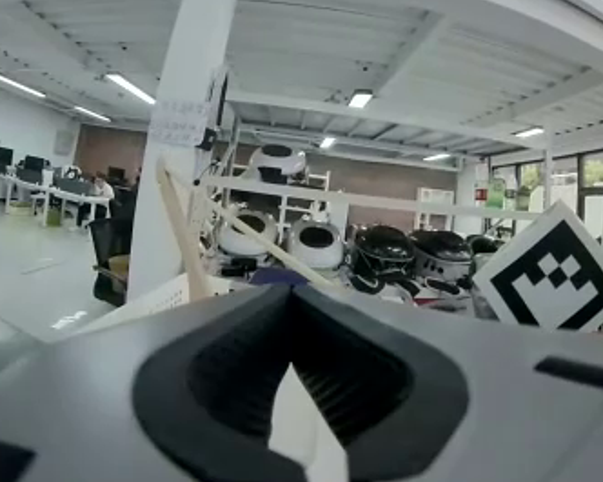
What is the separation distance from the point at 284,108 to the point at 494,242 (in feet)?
5.027

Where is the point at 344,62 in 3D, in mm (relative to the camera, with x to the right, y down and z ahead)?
(488, -1880, 2494)

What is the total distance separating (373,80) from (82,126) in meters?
5.639

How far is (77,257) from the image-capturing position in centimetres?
334.8

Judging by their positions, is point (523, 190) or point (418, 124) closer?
point (418, 124)

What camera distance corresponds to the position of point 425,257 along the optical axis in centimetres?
150.6

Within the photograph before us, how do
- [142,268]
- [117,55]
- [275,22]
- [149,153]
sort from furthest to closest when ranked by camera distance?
[117,55], [275,22], [142,268], [149,153]

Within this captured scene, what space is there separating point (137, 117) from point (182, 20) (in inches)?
154.49

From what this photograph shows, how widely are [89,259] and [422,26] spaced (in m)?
4.876

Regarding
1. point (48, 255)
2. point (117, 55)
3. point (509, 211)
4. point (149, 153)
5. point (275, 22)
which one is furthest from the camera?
point (48, 255)

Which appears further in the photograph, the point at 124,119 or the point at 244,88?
the point at 124,119

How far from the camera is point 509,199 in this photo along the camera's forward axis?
1448 millimetres

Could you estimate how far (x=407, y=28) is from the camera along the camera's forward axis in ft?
5.659

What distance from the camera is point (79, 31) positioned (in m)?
1.895

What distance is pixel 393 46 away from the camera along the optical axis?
2033mm

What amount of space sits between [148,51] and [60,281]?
9.463 feet

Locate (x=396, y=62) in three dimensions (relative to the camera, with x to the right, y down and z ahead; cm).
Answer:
(97.4, -168.1, 220.9)

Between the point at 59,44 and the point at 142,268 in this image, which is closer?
the point at 142,268

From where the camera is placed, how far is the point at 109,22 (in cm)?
178.8

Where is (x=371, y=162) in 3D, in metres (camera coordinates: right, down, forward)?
(1.232, -1.313, 4.551)

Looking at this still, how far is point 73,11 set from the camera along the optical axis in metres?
1.522

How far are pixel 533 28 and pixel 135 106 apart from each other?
18.037ft

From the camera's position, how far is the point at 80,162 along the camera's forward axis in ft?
14.459
